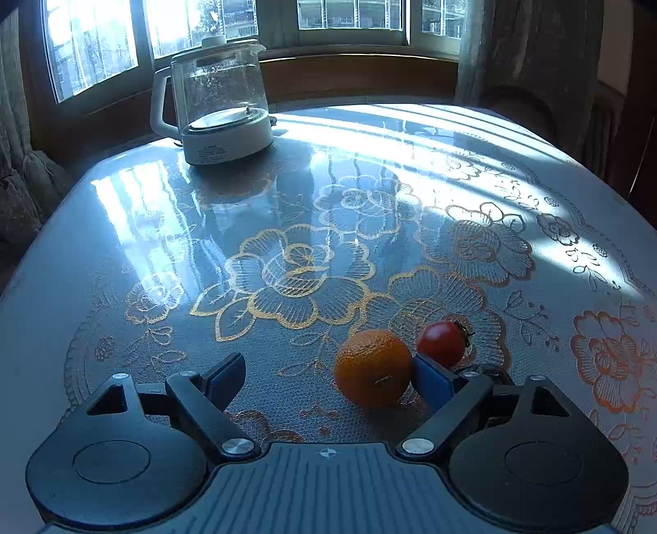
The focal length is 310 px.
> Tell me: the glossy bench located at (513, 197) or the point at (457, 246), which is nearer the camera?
point at (457, 246)
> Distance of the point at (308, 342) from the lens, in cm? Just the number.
18.6
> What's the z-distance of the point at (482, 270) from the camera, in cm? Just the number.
22.3
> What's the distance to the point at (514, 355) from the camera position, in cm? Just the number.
16.9
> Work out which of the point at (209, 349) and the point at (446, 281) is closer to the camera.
point at (209, 349)
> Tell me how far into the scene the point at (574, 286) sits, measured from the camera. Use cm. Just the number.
20.5
